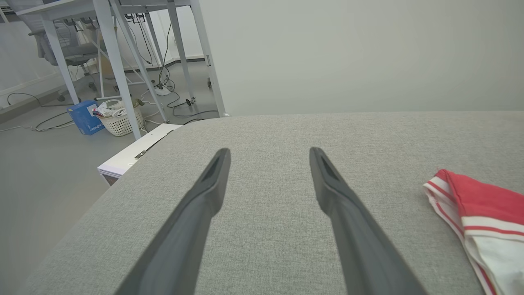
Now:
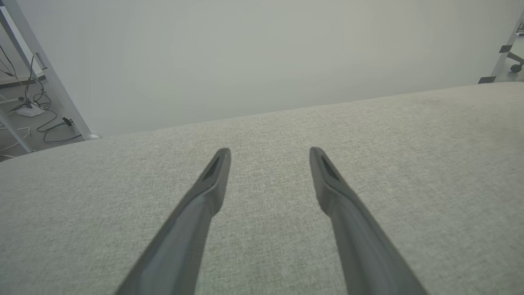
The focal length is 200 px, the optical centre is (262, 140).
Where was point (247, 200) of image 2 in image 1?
[366, 157]
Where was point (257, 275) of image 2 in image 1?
[376, 184]
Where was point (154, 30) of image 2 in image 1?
[287, 44]
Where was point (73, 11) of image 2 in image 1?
[236, 29]
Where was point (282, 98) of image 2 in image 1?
[377, 101]
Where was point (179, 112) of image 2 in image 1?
[289, 104]
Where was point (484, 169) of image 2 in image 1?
out of view
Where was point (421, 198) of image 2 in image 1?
[481, 172]
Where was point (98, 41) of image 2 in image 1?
[247, 50]
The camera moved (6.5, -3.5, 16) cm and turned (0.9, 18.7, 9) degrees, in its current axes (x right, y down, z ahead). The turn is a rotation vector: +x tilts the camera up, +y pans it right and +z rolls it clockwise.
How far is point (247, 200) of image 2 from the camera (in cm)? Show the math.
Same point in image 1: (366, 157)
Lens distortion: small
With the camera's turn undone = (366, 157) rotated by (-0.9, -18.7, -9) degrees = (295, 148)
Shift in y = 148 - 200 = -52 px
Pixels from centre = 148 - 140 = 8 px
Depth = (focal length * move down - pixels from centre * move ahead) / shift = (200 * (-3.5) - 8 * 16) / (-52) = (-700 - 128) / (-52) = -828 / (-52) = 15.9 cm
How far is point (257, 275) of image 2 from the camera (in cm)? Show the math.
Same point in image 1: (376, 184)
Lens distortion: small
With the camera's turn undone = (376, 184) rotated by (-0.9, -18.7, -9) degrees = (306, 170)
Shift in y = 170 - 275 = -105 px
Pixels from centre = 170 - 140 = 30 px
Depth = (focal length * move down - pixels from centre * move ahead) / shift = (200 * (-3.5) - 30 * 16) / (-105) = (-700 - 480) / (-105) = -1180 / (-105) = 11.2 cm
